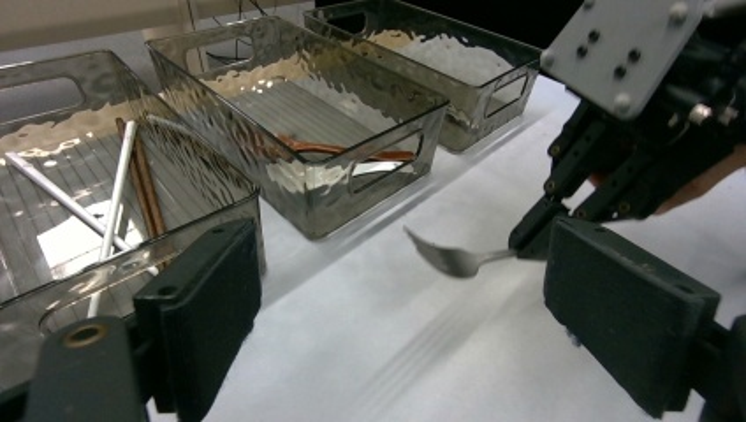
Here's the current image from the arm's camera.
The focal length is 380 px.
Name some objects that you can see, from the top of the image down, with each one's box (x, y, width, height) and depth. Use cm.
clear gray plastic bin: [304, 0, 236, 153]; 49.7 cm
clear gray plastic bin: [148, 18, 299, 221]; 40.8 cm
clear gray plastic bin: [0, 51, 266, 341]; 35.5 cm
brown wooden chopstick: [116, 118, 51, 119]; 32.8 cm
white plastic straw: [88, 120, 49, 198]; 30.7 cm
white plastic straw: [5, 151, 153, 125]; 32.4 cm

